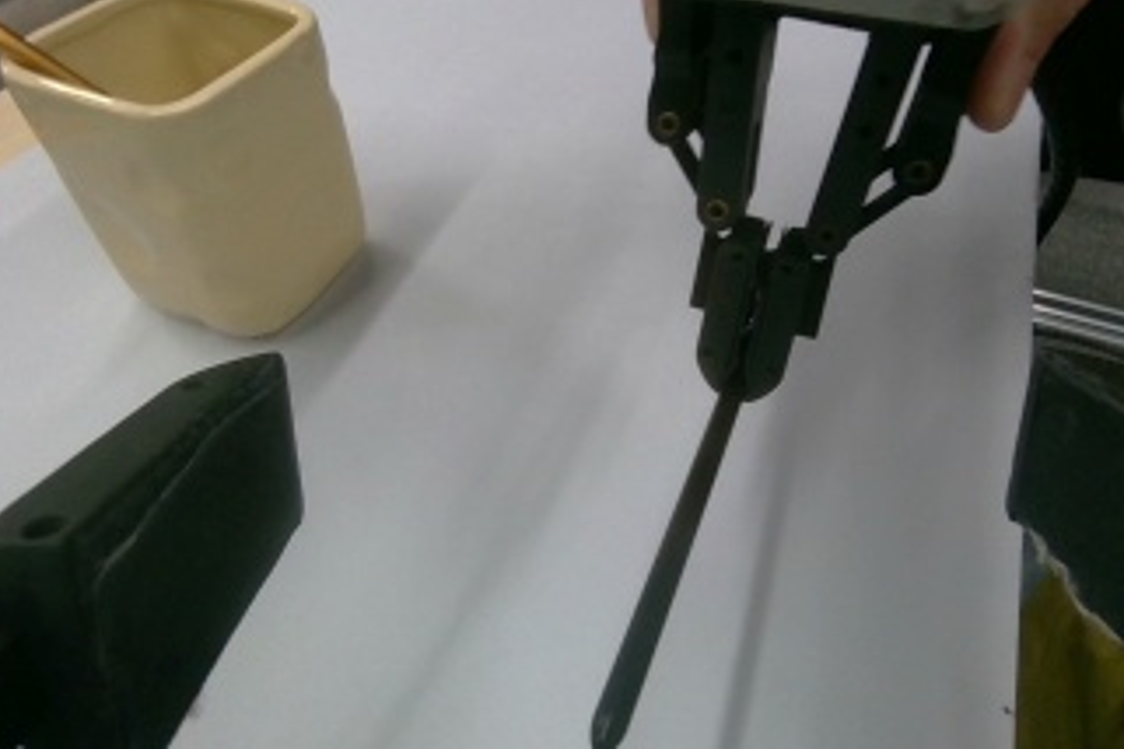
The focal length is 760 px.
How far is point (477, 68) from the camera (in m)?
0.467
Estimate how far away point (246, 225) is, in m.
0.270
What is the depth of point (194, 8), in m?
0.293
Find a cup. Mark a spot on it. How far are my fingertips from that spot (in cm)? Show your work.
Where the fingertips would meet: pixel (643, 379), depth: about 11.4 cm
Cup: pixel (197, 155), depth: about 24.4 cm
Ahead = object depth - fingertip depth = 24.4 - 11.4 = 13.0 cm
Right of the fingertips: about -13.3 cm
Down from the fingertips: about -6.4 cm
Straight-line distance = sqrt(ahead^2 + right^2 + down^2) = sqrt(13.0^2 + (-13.3)^2 + (-6.4)^2) = 19.7 cm
